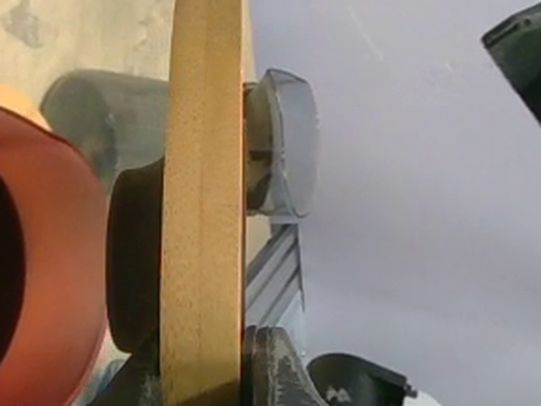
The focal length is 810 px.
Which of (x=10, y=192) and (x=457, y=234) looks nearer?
(x=10, y=192)

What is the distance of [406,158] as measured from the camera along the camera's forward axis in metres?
0.791

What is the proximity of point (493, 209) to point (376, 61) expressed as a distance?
182 millimetres

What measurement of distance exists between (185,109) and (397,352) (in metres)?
0.771

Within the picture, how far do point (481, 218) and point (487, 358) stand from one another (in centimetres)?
15.2

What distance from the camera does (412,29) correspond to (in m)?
0.752

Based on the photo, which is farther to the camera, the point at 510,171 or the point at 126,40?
the point at 510,171

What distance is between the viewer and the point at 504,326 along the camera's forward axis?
0.815m

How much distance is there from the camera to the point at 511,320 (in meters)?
0.810

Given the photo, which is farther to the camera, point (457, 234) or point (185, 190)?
point (457, 234)

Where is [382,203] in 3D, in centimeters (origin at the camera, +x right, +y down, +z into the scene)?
(11.2, 0.1, 81.5)

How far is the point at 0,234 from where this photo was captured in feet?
0.713

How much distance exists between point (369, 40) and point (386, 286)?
254mm

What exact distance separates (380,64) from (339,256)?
0.206 meters

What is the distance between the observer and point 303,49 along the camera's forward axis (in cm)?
78.9

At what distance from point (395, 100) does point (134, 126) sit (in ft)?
1.371

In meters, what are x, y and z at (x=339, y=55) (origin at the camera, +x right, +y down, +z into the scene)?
(0.066, -0.142, 0.781)

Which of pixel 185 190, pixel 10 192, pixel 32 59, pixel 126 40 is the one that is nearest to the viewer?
pixel 185 190

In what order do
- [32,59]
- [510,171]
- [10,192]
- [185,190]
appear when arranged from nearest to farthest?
[185,190] → [10,192] → [32,59] → [510,171]

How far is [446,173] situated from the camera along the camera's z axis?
0.785m

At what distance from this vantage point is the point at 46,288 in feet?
0.727

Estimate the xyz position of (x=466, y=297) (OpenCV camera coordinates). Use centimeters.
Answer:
(19.9, 9.6, 81.8)

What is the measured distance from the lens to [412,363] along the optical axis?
0.859 m
